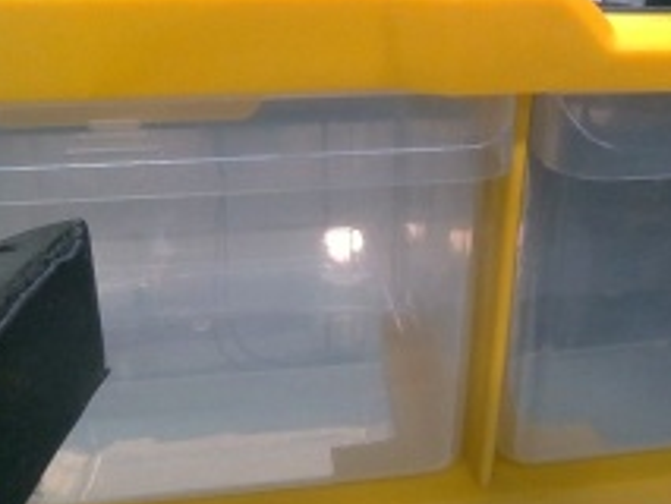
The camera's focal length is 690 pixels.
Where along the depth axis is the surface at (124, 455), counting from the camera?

Approx. 5.2 inches

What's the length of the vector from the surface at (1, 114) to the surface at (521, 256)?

Approx. 3.3 inches

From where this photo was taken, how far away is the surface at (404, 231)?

Approx. 4.5 inches

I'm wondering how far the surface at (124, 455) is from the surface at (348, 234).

Approx. 2.4 inches

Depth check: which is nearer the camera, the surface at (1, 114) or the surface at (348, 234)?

The surface at (1, 114)

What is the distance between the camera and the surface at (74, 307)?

Approx. 3.4 inches

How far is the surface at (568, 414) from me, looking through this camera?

Approx. 5.4 inches

